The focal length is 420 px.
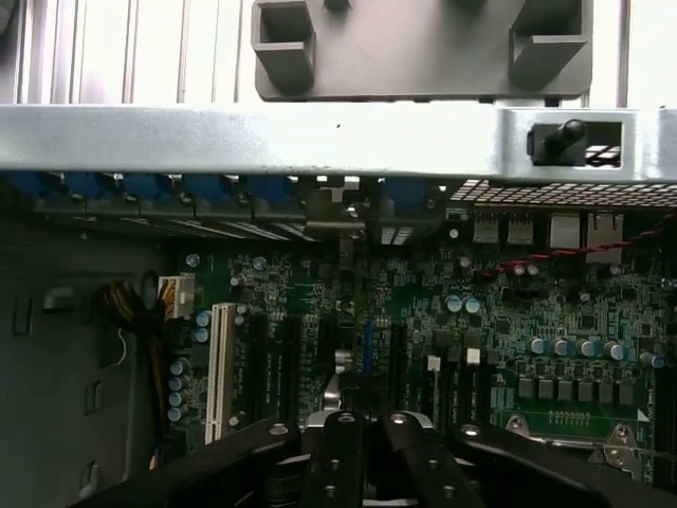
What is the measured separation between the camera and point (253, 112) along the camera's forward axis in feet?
0.32

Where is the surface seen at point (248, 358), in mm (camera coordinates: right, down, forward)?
(-53, 59, 246)

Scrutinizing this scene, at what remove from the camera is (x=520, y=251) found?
22.9 centimetres

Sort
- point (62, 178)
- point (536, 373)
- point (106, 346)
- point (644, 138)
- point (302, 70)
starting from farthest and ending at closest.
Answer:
point (302, 70) → point (536, 373) → point (106, 346) → point (62, 178) → point (644, 138)

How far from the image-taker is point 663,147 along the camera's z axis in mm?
88

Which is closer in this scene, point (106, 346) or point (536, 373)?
point (106, 346)

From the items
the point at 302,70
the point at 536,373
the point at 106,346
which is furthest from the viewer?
the point at 302,70

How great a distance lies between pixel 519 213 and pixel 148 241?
20.4cm

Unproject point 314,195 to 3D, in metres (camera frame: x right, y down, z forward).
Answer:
(-0.007, -0.021, 0.135)

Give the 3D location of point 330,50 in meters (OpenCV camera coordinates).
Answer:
(-0.004, -0.135, 0.268)

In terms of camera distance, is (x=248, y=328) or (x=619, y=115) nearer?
(x=619, y=115)

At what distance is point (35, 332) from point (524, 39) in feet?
0.94

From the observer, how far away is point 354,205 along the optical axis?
0.14 meters

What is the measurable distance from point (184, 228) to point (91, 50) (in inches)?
7.93

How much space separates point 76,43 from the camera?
0.29 metres

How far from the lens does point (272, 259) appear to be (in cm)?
24.9

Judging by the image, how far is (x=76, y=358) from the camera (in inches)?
7.23

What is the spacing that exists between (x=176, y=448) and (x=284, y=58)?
0.767ft

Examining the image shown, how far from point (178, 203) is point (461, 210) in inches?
5.36

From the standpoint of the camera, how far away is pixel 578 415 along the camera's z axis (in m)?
0.23

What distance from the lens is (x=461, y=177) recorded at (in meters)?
0.09

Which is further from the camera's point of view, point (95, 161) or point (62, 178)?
point (62, 178)

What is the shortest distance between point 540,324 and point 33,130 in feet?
0.78
